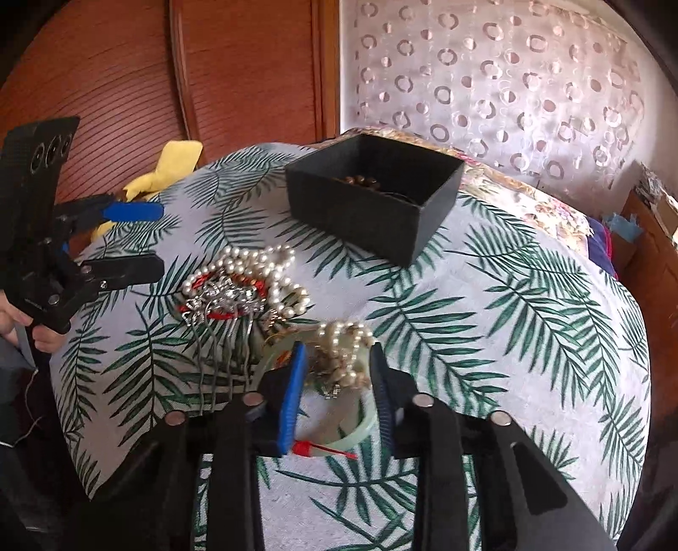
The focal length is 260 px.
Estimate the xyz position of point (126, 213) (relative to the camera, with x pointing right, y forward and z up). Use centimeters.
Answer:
(-18.9, 17.0, 6.5)

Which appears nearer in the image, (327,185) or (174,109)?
(327,185)

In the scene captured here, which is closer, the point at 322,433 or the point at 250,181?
the point at 322,433

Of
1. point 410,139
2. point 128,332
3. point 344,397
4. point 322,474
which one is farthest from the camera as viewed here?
point 410,139

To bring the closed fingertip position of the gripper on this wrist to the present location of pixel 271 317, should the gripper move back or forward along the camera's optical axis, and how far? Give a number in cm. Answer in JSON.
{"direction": "forward", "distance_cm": 4.2}

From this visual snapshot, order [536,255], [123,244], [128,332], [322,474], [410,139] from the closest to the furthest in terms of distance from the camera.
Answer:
[322,474] → [128,332] → [536,255] → [123,244] → [410,139]

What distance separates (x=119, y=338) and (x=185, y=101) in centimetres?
87.0

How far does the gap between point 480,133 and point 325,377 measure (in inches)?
81.68

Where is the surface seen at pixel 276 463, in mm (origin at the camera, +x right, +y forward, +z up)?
(-32, 112, -93)

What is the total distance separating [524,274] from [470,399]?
138 millimetres

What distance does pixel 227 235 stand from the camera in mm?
241

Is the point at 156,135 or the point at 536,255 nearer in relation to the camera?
the point at 536,255

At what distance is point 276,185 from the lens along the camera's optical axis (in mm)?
306

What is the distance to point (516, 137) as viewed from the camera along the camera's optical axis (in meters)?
1.308

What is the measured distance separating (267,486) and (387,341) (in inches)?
4.44

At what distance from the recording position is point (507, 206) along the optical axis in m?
0.836

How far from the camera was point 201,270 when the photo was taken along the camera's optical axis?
196mm

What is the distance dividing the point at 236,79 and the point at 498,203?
113.2cm

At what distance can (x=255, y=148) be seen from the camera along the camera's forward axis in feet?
1.386

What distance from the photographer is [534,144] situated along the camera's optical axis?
124.7 centimetres

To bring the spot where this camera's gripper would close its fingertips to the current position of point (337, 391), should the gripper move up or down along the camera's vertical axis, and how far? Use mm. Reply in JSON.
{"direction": "down", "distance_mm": 22}

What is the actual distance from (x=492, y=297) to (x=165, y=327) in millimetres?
257

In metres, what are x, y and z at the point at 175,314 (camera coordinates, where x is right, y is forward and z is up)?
(-0.129, 0.178, -0.022)

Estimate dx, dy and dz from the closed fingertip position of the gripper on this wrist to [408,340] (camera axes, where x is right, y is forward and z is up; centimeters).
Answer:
(4.4, 3.0, 0.2)

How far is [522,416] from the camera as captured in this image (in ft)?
0.384

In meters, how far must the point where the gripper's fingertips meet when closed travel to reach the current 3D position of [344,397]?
0.028

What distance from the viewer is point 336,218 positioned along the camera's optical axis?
213 millimetres
